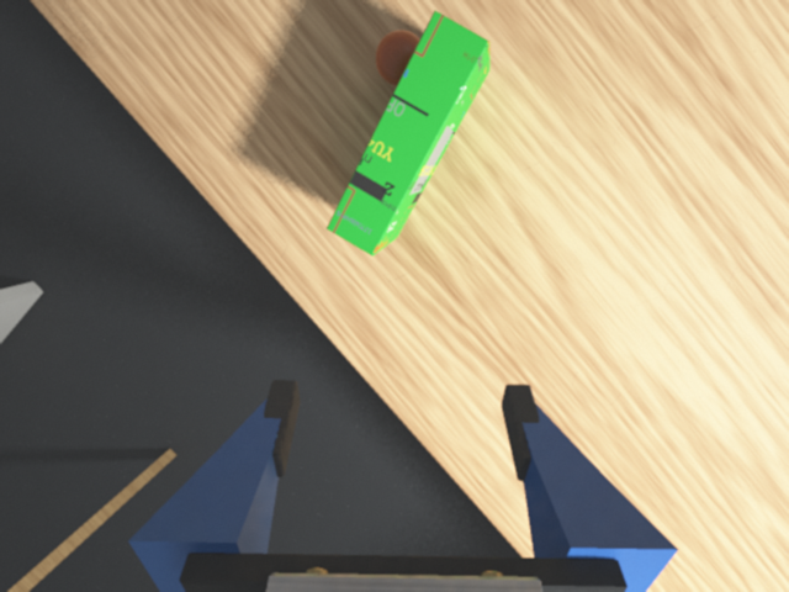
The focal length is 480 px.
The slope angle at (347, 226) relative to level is 0°.
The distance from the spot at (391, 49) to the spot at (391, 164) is 4.0 inches.
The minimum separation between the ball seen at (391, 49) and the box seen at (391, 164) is 0.2 inches.
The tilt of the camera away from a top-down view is 19°.
